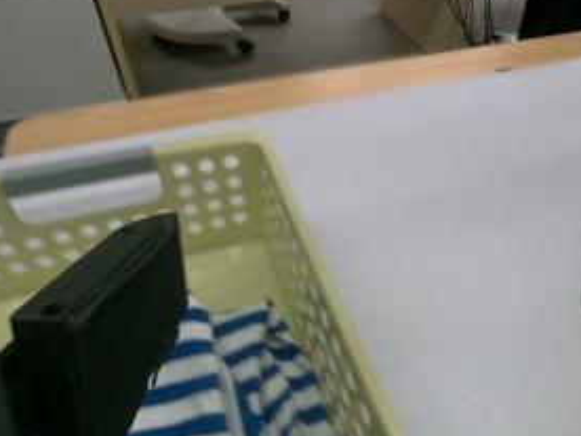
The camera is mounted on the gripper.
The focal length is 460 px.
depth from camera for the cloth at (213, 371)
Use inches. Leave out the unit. 8.9
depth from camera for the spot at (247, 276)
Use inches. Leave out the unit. 12.0
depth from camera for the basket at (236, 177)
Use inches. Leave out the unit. 11.8
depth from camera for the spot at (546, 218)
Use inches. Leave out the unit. 13.2
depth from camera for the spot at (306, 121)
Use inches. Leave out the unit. 17.1
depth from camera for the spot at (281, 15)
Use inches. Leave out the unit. 76.7
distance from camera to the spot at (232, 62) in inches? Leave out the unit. 68.9
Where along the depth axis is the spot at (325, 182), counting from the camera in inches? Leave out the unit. 14.7
